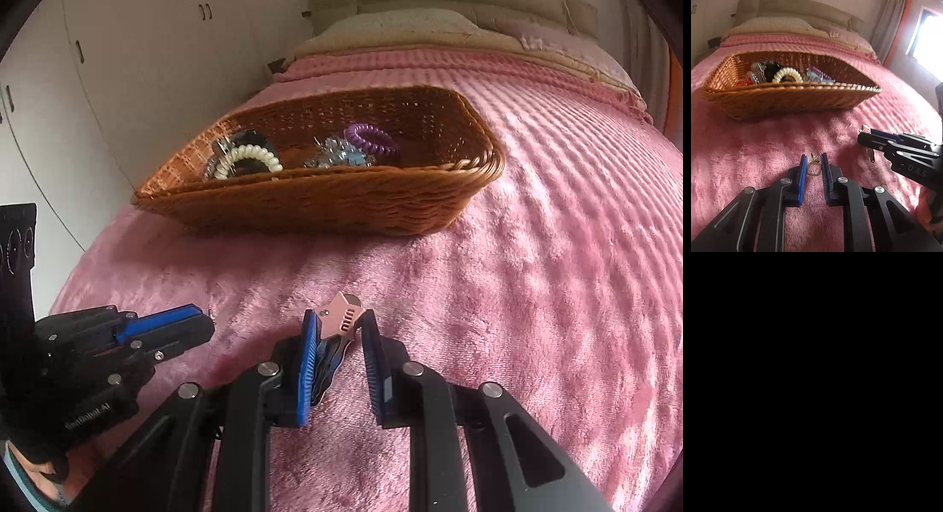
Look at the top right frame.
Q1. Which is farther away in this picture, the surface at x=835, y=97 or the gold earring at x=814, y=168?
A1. the surface at x=835, y=97

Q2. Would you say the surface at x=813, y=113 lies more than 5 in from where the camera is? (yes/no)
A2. yes

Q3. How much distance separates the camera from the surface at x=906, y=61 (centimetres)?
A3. 132.7 cm

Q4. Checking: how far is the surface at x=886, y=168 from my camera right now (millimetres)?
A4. 150 mm

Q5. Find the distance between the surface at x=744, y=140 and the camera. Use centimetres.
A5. 12.4 cm

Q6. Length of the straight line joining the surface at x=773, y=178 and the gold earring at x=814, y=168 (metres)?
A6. 0.046 m

